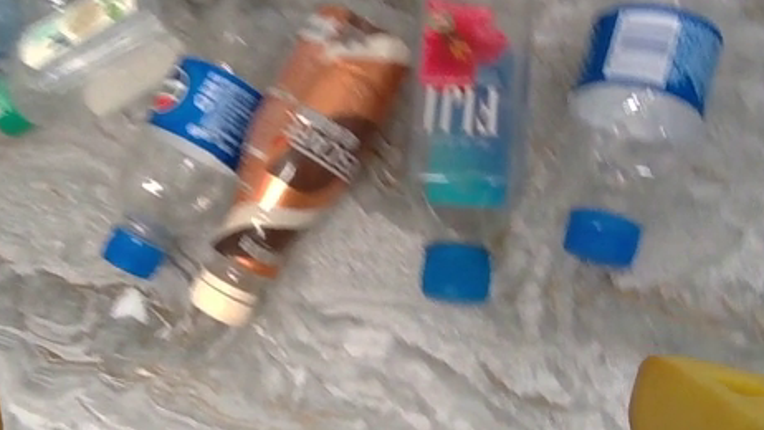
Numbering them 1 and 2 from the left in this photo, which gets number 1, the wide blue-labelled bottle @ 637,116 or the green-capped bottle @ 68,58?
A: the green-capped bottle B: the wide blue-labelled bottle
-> A
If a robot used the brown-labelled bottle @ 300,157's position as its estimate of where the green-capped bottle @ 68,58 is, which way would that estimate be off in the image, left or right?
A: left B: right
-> B
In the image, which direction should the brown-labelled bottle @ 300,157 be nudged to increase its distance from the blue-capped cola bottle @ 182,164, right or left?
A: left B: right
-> B
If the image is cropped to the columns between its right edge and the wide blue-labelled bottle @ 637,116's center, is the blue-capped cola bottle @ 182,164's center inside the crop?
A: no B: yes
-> A
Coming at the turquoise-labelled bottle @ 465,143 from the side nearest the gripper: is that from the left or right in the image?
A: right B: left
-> B
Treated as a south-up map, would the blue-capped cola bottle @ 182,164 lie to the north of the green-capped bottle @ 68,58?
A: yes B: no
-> A
